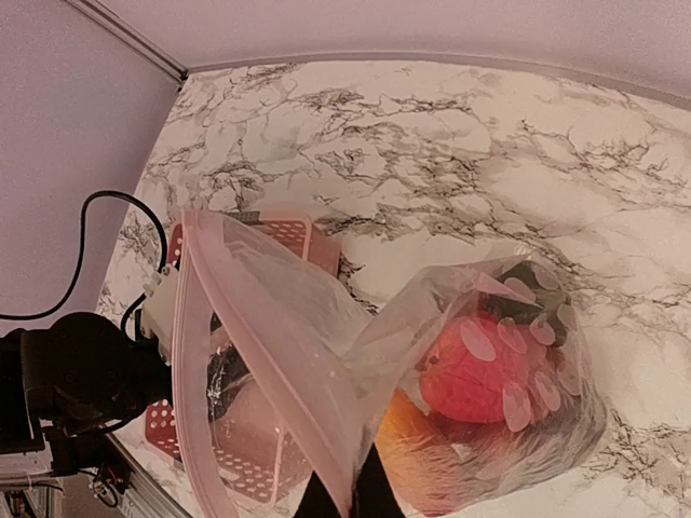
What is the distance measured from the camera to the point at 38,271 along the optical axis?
56.7 cm

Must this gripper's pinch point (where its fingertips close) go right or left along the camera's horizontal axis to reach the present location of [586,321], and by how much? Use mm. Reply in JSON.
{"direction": "right", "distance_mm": 229}

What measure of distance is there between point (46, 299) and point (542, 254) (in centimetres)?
83.1

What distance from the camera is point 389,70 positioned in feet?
1.472

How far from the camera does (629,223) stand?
0.930ft

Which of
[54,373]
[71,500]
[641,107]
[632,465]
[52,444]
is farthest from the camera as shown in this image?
[71,500]

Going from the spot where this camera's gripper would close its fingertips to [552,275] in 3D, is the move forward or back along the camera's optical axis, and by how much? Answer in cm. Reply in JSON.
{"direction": "forward", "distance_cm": 21.7}

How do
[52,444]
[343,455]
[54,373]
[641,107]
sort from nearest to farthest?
[343,455] < [54,373] < [641,107] < [52,444]

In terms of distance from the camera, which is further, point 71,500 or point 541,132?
point 71,500

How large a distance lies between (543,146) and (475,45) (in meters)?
0.161

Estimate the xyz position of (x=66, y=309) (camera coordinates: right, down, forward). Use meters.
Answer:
(-0.560, 0.110, 0.627)

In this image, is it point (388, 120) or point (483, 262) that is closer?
point (483, 262)

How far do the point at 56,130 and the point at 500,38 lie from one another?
746 millimetres

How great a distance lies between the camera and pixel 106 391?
0.691 ft

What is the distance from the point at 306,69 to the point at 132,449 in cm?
68.0

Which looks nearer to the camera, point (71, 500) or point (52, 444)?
point (52, 444)

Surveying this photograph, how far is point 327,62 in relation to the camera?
1.649 ft

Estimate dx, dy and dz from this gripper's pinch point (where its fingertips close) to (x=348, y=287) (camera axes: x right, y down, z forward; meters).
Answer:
(0.012, -0.018, 0.309)

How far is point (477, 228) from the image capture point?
35.5 cm

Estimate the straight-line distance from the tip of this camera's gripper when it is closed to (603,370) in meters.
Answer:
0.303

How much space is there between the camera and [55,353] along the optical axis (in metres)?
0.199

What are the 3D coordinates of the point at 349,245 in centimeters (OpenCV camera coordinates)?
(1.4, -1.2, 41.4)

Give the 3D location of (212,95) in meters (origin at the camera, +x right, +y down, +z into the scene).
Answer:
(-0.227, -0.293, 0.611)

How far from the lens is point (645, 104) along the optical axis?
291 millimetres

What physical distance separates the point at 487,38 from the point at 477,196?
20.4 cm

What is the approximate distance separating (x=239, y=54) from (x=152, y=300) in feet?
1.706

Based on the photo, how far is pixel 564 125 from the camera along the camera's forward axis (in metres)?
0.333
